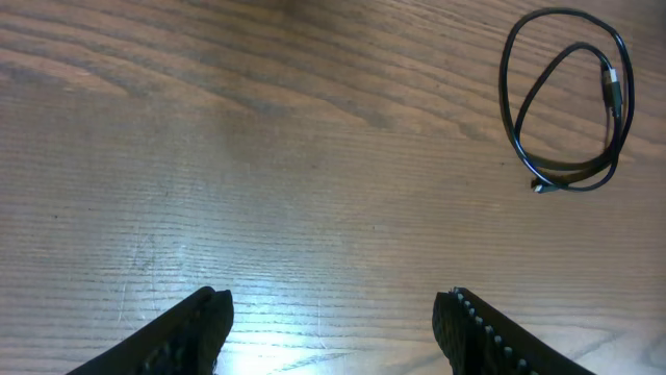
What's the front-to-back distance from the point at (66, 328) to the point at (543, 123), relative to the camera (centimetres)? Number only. 8.7
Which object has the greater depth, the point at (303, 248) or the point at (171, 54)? point at (303, 248)
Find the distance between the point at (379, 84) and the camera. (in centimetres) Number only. 25.5
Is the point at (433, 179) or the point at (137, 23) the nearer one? point at (137, 23)
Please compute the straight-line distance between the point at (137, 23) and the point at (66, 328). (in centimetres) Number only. 19.9
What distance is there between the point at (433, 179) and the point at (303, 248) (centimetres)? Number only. 11.9
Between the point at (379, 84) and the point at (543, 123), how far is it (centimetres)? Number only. 16.2
